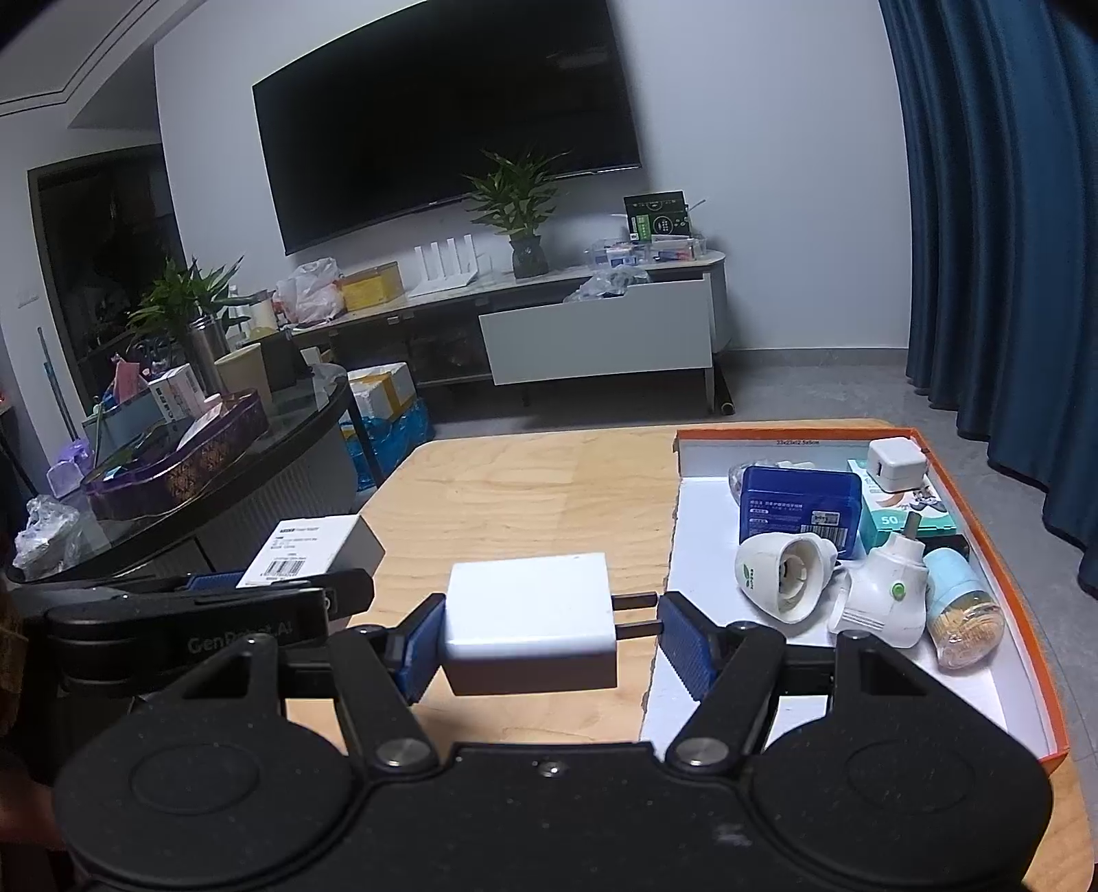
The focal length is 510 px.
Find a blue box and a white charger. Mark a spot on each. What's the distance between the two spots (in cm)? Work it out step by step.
Blue box: at (799, 505), depth ~ 32.8 cm
White charger: at (528, 625), depth ~ 12.6 cm
Difference in the image plane ~ 17.9 cm
Depth difference = 32.8 - 12.6 = 20.2 cm
Total distance = sqrt(difference in the image plane**2 + depth difference**2) = sqrt(17.9**2 + 20.2**2) = 27.0 cm
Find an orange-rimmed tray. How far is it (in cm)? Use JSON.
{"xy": [989, 570], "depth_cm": 23.4}
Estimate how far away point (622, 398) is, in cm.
161.5
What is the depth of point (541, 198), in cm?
133.9
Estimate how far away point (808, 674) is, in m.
0.084
